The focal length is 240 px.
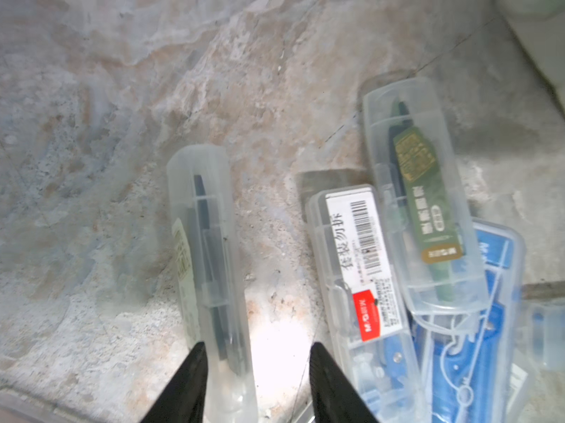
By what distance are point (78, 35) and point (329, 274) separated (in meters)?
0.19

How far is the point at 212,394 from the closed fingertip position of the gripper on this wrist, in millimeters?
57

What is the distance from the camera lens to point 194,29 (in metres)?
0.14

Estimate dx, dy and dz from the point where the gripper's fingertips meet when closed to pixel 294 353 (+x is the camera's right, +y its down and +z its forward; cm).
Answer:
(1.7, 3.3, 5.8)

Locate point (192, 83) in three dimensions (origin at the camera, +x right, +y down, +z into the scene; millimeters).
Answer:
(-54, -72, 138)

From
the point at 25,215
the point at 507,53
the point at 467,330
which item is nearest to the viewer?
the point at 25,215

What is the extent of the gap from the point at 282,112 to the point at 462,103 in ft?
0.43

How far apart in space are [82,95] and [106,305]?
0.368 feet

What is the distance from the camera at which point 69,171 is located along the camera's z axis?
0.398 ft

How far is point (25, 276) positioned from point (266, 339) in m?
0.14

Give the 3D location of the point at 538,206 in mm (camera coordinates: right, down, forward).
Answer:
(190, -4, 200)

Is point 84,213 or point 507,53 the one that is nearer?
point 84,213

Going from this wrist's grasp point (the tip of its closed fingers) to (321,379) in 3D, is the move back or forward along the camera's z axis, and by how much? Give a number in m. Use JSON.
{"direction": "back", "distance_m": 0.017}

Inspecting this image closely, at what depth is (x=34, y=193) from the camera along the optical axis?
0.383 feet

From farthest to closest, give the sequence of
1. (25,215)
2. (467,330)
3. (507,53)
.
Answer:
(507,53) → (467,330) → (25,215)

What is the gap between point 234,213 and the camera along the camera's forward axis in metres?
0.14

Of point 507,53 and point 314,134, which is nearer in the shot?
point 314,134

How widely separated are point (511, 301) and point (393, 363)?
0.283 ft

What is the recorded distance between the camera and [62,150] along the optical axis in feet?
0.40

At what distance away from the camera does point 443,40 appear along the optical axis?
18.0 centimetres

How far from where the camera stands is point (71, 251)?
12.1 cm

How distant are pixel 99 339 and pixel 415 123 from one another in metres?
0.23

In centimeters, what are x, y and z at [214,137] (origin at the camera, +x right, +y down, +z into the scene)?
(-4.2, -4.2, 14.1)

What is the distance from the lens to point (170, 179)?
13.3 cm

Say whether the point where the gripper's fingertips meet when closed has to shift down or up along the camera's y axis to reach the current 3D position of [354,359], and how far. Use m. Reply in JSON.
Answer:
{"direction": "down", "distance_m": 0.023}

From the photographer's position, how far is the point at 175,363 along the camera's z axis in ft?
0.44
